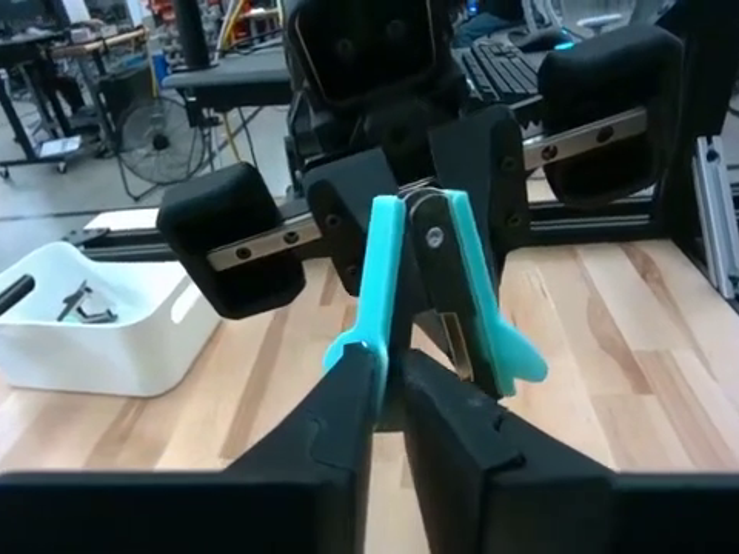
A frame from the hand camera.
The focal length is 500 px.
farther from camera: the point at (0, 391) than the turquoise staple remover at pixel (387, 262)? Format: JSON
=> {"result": true}
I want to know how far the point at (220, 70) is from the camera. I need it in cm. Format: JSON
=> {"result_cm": 93.9}
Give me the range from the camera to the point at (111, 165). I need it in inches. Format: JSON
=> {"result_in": 145.5}
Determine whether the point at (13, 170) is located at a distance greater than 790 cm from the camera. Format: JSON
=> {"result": false}
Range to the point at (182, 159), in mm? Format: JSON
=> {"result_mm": 3377}
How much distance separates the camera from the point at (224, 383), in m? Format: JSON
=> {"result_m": 0.416}
